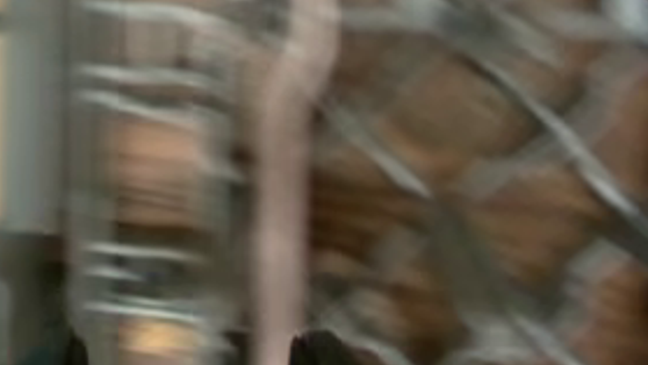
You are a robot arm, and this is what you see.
What is the depth value of the spot at pixel <193, 194> in centimeters? 22.7 centimeters.
In this picture, how far from the camera is the spot at pixel <61, 8> in centimeters? 19.3 centimeters.
Camera distance of the spot at pixel <595, 194> in centimeters? 22.8 centimeters.
Is distance camera to the spot at pixel <275, 315> smaller than 50 centimeters? Reply YES or NO. YES.
